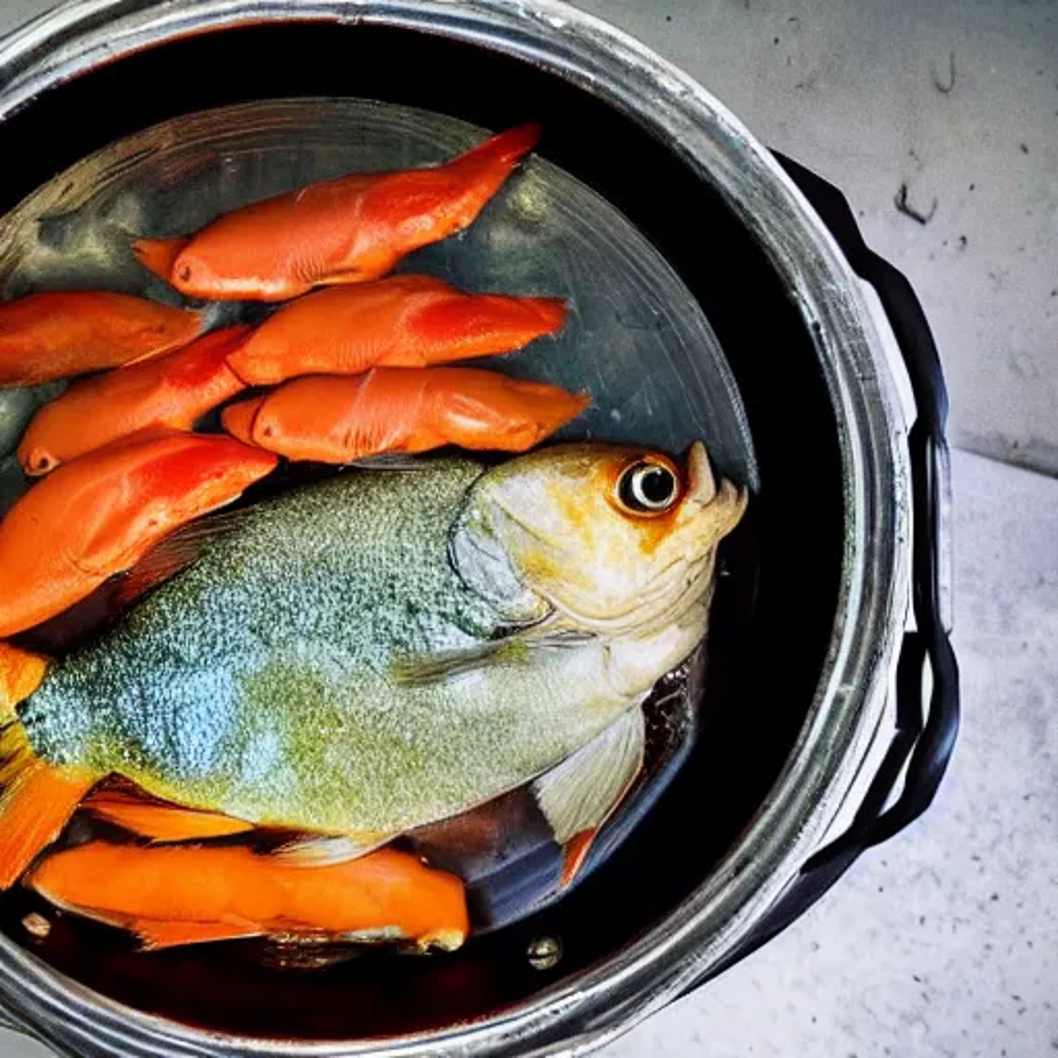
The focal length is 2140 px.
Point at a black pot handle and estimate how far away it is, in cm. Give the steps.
Position in the image: (930, 596)
Endpoints: (788, 924), (844, 199)
Apparent size = √((844 − 788)² + (924 − 199)²) = 727 px
Physical size ≈ 18.3 cm
Distance = focal length × physical size ÷ apparent size = 2140 × 18.3 ÷ 727 = 53.9 cm
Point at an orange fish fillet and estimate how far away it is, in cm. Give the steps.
Position in the image: (253, 895)
Endpoints: (29, 883), (463, 908)
Apparent size = √((463 − 29)² + (908 − 883)²) = 435 px
Physical size ≈ 11.9 cm
Distance = focal length × physical size ÷ apparent size = 2140 × 11.9 ÷ 435 = 58.5 cm
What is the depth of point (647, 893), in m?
0.612
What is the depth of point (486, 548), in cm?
55.9
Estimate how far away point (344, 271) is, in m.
0.570
